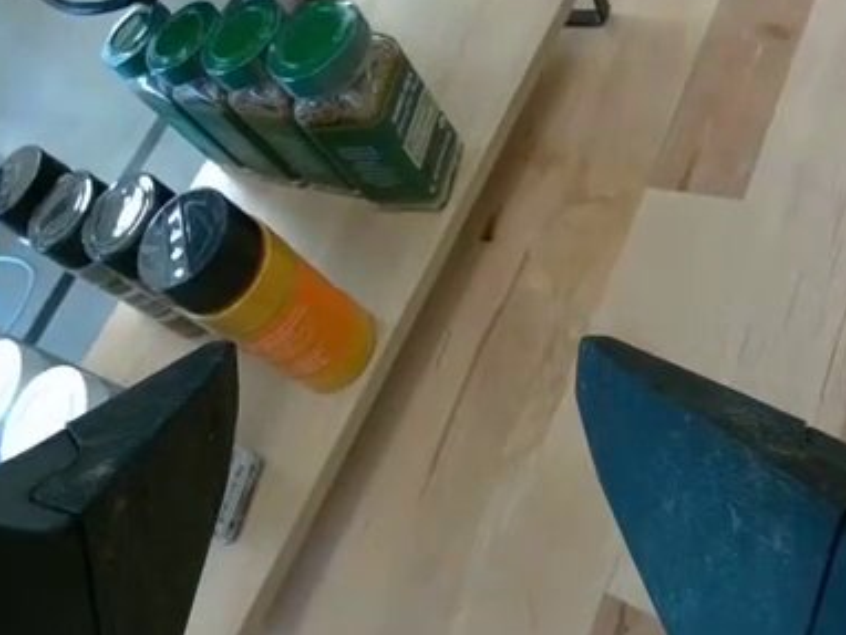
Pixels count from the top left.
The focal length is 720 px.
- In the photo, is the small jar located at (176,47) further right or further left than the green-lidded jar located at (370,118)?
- left
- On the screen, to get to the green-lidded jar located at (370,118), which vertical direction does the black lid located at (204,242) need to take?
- up
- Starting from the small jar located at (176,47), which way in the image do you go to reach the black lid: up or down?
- down
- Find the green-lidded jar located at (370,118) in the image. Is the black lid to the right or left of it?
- left
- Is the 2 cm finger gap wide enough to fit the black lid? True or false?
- false
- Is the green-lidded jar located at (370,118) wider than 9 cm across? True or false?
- false
